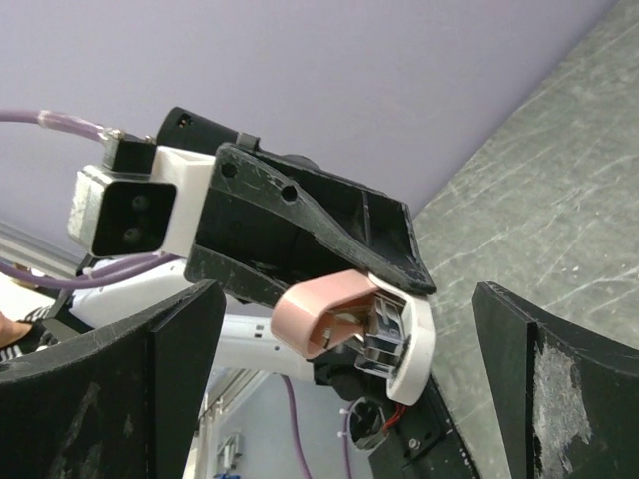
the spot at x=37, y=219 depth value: 71.5 cm.
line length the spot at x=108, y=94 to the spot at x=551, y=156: 62.0 cm.
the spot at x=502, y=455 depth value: 40.9 cm.
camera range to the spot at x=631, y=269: 39.4 cm.
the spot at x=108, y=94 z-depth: 63.4 cm.
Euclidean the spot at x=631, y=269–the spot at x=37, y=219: 81.0 cm.
